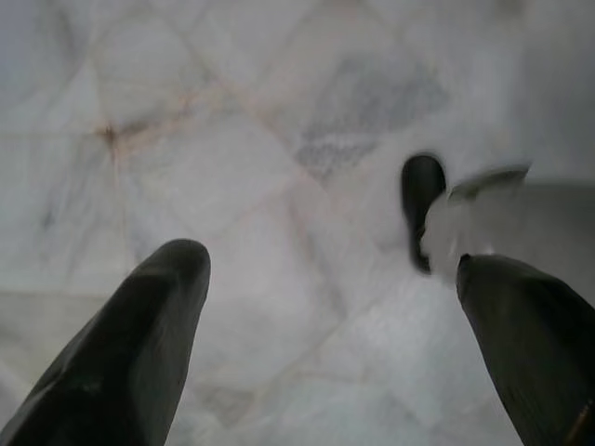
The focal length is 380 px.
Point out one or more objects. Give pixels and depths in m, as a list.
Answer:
- marble floor (231, 138): 0.646 m

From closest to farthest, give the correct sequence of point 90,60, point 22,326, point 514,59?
point 514,59, point 90,60, point 22,326

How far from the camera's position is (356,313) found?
0.66 metres

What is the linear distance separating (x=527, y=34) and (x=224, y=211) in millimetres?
551

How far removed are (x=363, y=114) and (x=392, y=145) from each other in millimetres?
69

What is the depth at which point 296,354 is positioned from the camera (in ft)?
2.24

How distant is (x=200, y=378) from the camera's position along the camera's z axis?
72.3 centimetres

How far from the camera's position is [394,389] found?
26.35 inches

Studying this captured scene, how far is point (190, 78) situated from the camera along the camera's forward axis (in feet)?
2.10

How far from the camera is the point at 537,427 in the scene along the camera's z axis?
0.231ft

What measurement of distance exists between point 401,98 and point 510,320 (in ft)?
1.88

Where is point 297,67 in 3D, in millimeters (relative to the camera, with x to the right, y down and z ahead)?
(-14, -259, 609)

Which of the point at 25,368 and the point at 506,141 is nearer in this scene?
the point at 506,141

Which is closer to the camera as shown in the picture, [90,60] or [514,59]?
[514,59]

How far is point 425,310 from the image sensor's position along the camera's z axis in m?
0.64

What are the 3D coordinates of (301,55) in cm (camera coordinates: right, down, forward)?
(-0.6, -27.7, 60.5)

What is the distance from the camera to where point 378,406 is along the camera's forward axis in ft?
2.22
